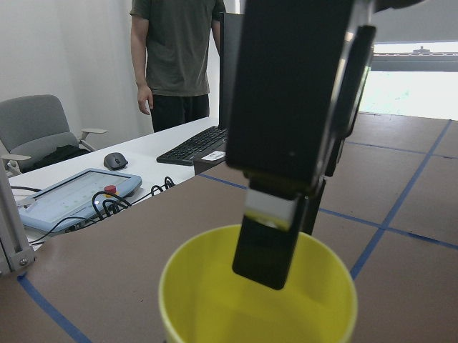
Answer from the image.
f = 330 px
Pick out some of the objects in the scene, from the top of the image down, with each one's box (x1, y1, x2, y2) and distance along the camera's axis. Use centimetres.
- black computer keyboard: [157, 126, 228, 166], 115.4 cm
- black computer mouse: [104, 152, 128, 170], 109.8 cm

